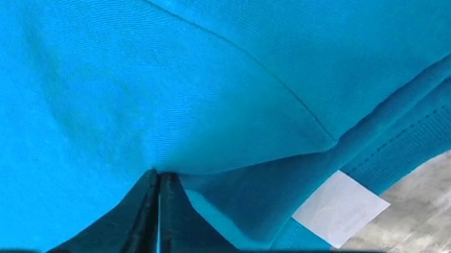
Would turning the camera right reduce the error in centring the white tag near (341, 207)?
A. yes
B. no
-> A
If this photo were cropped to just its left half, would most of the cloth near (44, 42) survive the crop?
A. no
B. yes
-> B
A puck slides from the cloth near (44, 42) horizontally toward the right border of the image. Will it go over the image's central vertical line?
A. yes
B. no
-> A
